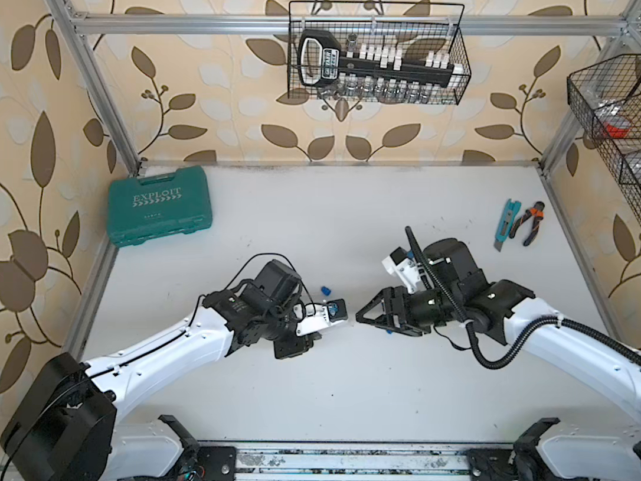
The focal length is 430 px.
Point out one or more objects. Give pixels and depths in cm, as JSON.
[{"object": "red item in basket", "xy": [614, 126], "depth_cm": 82.1}, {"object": "teal utility knife", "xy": [505, 221], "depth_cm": 109.3}, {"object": "aluminium front rail", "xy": [275, 471], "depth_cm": 76.6}, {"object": "orange black pliers", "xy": [536, 214], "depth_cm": 109.9}, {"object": "black socket holder set", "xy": [321, 57], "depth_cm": 85.1}, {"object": "green plastic tool case", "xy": [146, 205], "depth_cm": 107.4}]
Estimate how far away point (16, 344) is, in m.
0.803
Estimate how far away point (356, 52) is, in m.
0.835
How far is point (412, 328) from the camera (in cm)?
71.5
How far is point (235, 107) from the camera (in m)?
1.122
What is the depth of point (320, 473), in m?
0.765
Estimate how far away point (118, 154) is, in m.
1.213
